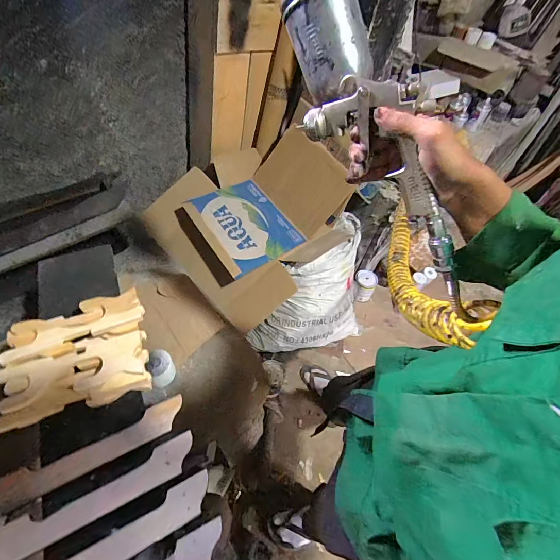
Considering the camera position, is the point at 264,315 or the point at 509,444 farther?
the point at 264,315

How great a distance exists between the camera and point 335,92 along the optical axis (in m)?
0.37

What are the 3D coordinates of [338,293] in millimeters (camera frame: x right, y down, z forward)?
(210, 42, 1263)

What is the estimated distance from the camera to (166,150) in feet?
4.41

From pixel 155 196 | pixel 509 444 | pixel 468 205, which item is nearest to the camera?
pixel 509 444

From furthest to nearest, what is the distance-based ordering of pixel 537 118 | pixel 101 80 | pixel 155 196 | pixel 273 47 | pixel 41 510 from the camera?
pixel 537 118 → pixel 155 196 → pixel 273 47 → pixel 101 80 → pixel 41 510

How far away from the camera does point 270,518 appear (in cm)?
111.1

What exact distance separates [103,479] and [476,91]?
201.4 cm

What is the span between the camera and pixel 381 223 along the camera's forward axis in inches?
56.00

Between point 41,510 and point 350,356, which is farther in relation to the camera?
point 350,356

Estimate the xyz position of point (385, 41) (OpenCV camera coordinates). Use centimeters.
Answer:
(28.7, -66.1, 89.5)

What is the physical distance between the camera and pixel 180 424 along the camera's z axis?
80.2cm

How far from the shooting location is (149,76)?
110.5cm

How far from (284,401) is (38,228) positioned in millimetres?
1072

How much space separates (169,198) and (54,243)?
396 mm

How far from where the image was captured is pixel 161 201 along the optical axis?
115.6 cm

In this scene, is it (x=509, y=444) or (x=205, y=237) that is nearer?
(x=509, y=444)

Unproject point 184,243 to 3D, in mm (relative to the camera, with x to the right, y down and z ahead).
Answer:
(-342, -135, 1154)

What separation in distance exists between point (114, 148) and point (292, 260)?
78.4 centimetres

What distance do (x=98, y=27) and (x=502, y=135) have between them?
5.963ft

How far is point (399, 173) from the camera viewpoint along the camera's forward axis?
33.9cm

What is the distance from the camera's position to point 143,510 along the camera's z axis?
48.2 cm

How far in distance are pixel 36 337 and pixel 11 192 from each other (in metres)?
0.75
